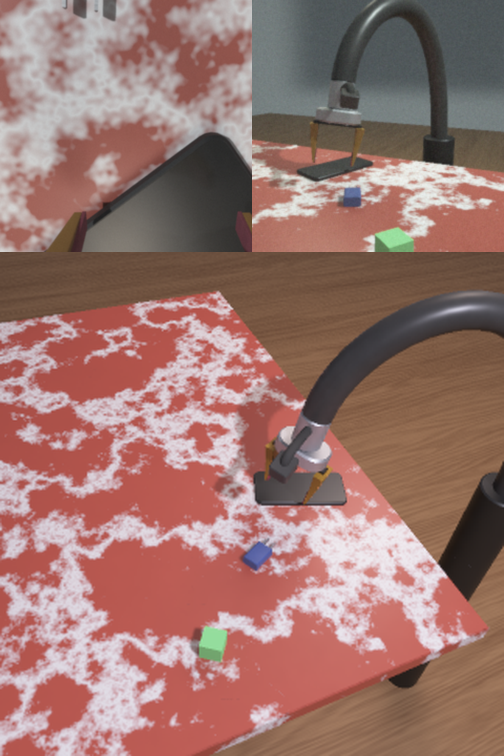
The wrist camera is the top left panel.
Could you estimate how far the phone at column 181, row 210 is from the camera? Use a full sentence.
Answer: The phone at column 181, row 210 sits 15.9 cm from the camera.
depth from camera for the spot at pixel column 26, row 154
Use a full sentence.
Answer: The spot at pixel column 26, row 154 has a depth from the camera of 15.1 cm.
What distance separates the spot at pixel column 245, row 29 from the camera? Use a full sentence.
Answer: The camera sees the spot at pixel column 245, row 29 at a depth of 14.4 cm.
Compute the norm of the vector from the phone at column 181, row 210 to the spot at pixel column 53, row 150. Use a full sentence.
Answer: A straight line from the phone at column 181, row 210 to the spot at pixel column 53, row 150 would be 7.2 cm long.
Tell me the distance between the camera and the spot at pixel column 221, row 216. Use a full sentence.
Answer: In camera coordinates, the spot at pixel column 221, row 216 has a depth of 16.2 cm.
Depth reading at the spot at pixel column 231, row 82? Use a full sentence.
Answer: In this image, the depth of the spot at pixel column 231, row 82 is roughly 15.1 cm.
